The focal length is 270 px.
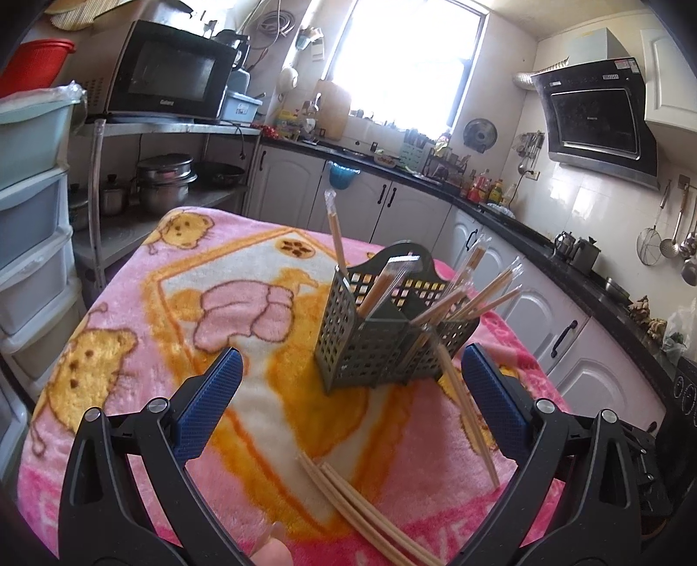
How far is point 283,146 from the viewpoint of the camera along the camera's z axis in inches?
56.66

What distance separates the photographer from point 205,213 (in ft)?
1.87

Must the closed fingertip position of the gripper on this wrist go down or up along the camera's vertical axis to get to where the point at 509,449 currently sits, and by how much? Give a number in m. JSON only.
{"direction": "down", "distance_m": 0.022}

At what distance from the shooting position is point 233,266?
0.44m

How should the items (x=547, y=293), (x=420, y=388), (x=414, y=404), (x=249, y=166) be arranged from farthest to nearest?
(x=249, y=166), (x=547, y=293), (x=420, y=388), (x=414, y=404)

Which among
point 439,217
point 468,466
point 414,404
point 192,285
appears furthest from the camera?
point 439,217

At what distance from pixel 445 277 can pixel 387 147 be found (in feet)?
5.17

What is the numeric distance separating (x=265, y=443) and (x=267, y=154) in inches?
63.04

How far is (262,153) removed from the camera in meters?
1.46

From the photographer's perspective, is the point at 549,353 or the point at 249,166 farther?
the point at 249,166

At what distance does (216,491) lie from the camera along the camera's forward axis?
0.479 ft

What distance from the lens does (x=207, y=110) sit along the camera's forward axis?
631 millimetres

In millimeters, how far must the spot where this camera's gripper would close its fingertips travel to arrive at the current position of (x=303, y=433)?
159

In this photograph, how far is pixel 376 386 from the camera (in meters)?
0.31

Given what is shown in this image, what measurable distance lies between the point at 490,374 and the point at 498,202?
2046mm

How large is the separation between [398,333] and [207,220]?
20.19 inches

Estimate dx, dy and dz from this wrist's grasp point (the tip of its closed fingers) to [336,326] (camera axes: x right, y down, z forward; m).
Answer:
(-0.012, 0.016, 0.143)

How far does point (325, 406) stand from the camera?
0.871 feet

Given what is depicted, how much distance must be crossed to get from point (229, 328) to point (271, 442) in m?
0.16

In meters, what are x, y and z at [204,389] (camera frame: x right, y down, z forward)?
(-0.049, 0.038, 0.076)

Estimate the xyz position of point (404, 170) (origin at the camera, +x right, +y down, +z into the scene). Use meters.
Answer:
(0.414, -0.777, 1.818)

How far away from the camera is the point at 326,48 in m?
1.56

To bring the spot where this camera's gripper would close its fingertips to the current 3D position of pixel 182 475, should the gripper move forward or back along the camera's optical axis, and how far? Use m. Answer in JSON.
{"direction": "back", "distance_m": 0.091}

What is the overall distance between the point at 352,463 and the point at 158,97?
86.7 centimetres

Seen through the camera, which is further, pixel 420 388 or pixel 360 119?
pixel 360 119

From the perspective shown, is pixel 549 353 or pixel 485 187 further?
pixel 485 187

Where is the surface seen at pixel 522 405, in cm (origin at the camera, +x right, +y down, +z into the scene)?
(5.7, 4.2, 6.7)
